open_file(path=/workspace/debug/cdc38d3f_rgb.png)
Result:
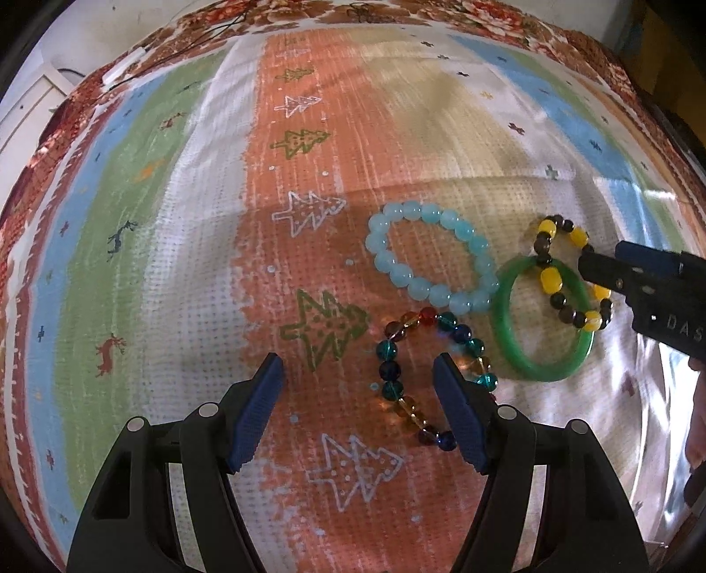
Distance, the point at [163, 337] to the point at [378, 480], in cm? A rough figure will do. about 13 cm
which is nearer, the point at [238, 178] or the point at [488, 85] the point at [238, 178]
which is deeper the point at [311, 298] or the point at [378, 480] the point at [311, 298]
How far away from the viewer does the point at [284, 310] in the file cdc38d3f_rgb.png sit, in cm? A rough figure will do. about 12 cm
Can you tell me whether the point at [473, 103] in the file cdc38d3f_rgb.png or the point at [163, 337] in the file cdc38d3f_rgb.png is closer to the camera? the point at [163, 337] in the file cdc38d3f_rgb.png
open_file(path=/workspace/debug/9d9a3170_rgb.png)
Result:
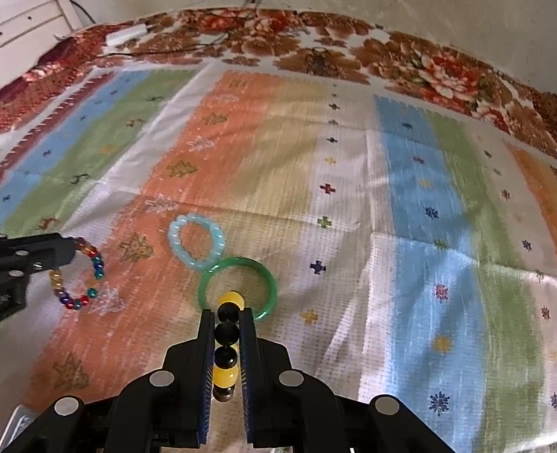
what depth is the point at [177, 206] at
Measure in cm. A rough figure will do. about 34 cm
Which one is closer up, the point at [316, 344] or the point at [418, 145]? the point at [316, 344]
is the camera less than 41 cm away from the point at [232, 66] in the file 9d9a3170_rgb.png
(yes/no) no
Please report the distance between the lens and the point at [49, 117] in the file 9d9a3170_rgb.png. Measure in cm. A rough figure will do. about 49 cm
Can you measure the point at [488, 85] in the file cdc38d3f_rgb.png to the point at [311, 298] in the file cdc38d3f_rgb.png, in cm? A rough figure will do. about 31 cm
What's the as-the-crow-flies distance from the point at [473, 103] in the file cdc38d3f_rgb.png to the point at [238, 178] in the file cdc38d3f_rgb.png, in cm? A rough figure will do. about 22 cm
